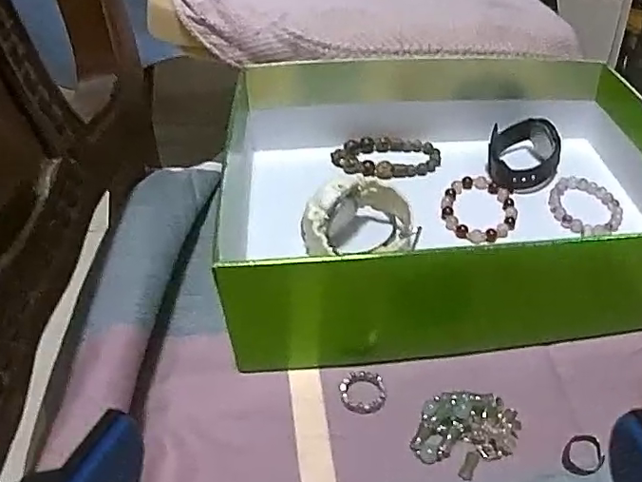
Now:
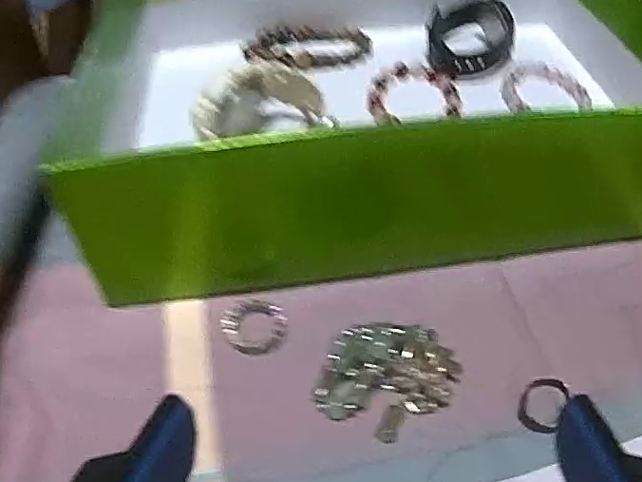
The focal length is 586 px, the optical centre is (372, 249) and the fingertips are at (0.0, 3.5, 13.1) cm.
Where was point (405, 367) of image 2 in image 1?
[481, 424]
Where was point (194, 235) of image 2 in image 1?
[312, 321]
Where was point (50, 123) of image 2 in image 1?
[177, 212]
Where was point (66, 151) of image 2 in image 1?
[221, 251]
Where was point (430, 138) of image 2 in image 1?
[497, 254]
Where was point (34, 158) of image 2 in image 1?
[169, 244]
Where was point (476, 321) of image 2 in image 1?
[530, 391]
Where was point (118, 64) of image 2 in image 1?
[234, 164]
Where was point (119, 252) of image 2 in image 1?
[254, 331]
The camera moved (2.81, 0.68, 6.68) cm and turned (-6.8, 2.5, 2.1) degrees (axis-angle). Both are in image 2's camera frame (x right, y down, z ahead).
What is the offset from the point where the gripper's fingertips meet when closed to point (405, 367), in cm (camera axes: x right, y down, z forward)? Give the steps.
Match in image 1: (481, 424)
Lens distortion: too large to triangulate
Estimated depth ~ 20.3 cm
Right of the camera = (x - centre x) * depth / focal length = (405 - 372) * 20.3 / 586 = 1.1 cm
Down from the camera = (y - centre y) * depth / focal length = (367 - 249) * 20.3 / 586 = 4.1 cm
Offset = (right, down, depth) - fingertips = (1.1, 4.1, 20.3) - (0.0, 3.5, 13.1) = (1.1, 0.6, 7.2) cm
Between the fingers? no
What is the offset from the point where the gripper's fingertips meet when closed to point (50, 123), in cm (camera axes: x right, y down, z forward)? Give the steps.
Match in image 1: (177, 212)
Lens distortion: too large to triangulate
Estimated depth ~ 25.7 cm
Right of the camera ~ -16.2 cm
Down from the camera ~ -6.3 cm
Offset = (right, down, depth) - fingertips = (-16.2, -6.3, 25.7) - (0.0, 3.5, 13.1) = (-16.2, -9.8, 12.6) cm
Between the fingers? no
